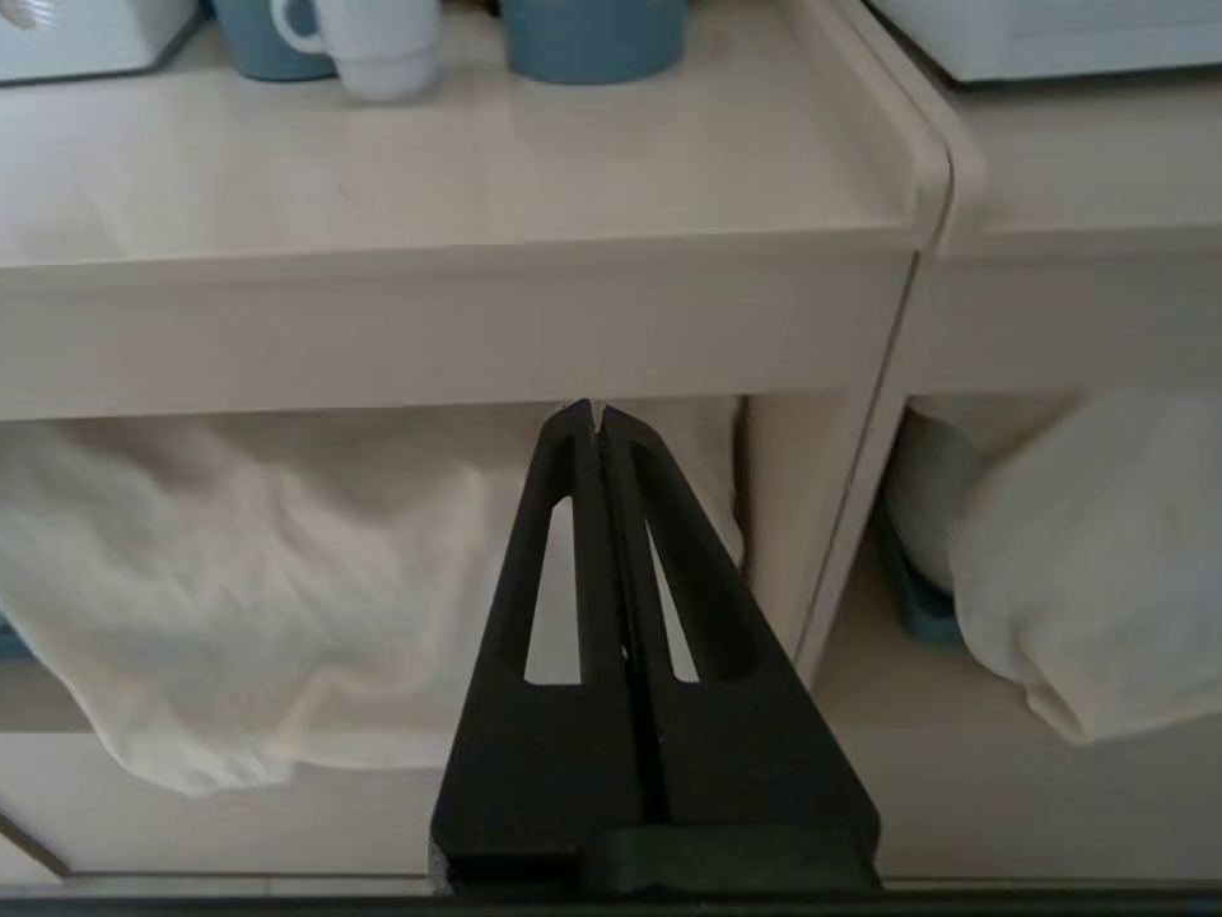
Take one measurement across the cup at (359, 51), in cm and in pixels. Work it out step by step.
True span: about 8.1 cm
Edge pixels: (301, 51), (437, 51)
Apparent span = 437 - 301 = 136 px
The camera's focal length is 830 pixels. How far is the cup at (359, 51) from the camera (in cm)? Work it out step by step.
Depth = focal length * true span / apparent span = 830 * 8.1 / 136 = 49.4 cm
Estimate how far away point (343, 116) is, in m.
0.497
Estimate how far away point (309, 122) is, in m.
0.494
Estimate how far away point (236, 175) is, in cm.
45.0
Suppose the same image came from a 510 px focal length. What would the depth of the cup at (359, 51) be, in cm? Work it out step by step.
Depth = focal length * true span / apparent span = 510 * 8.1 / 136 = 30.4 cm
